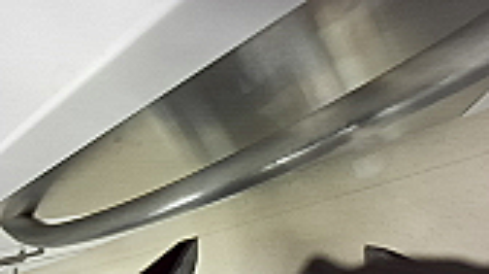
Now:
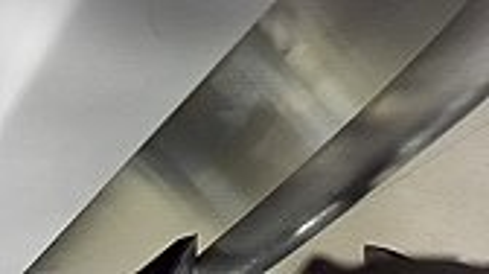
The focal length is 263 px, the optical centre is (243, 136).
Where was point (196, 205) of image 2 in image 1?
[232, 134]
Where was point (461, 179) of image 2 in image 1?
[455, 193]
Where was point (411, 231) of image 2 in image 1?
[393, 228]
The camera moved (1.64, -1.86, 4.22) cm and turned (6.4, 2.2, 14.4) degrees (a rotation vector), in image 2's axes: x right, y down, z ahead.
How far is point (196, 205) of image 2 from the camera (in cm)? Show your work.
Match in image 1: (232, 134)
Lens distortion: small
With the camera's turn undone = (232, 134) rotated by (-6.4, -2.2, -14.4) degrees = (225, 167)
Shift in y = 167 - 205 = -38 px
Pixels from centre = 167 - 136 = 31 px
Depth = (focal length * move down - pixels from centre * move ahead) / shift = (263 * (-1.86) - 31 * 4.22) / (-38) = (-489.18 - 130.82) / (-38) = -620 / (-38) = 16.3 cm
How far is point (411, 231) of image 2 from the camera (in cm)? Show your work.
Match in image 1: (393, 228)
Lens distortion: small
With the camera's turn undone = (393, 228) rotated by (-6.4, -2.2, -14.4) degrees = (407, 219)
Shift in y = 219 - 231 = -12 px
Pixels from centre = 219 - 136 = 83 px
Depth = (focal length * move down - pixels from centre * move ahead) / shift = (263 * (-1.86) - 83 * 4.22) / (-12) = (-489.18 - 350.26) / (-12) = -839.44 / (-12) = 70.0 cm
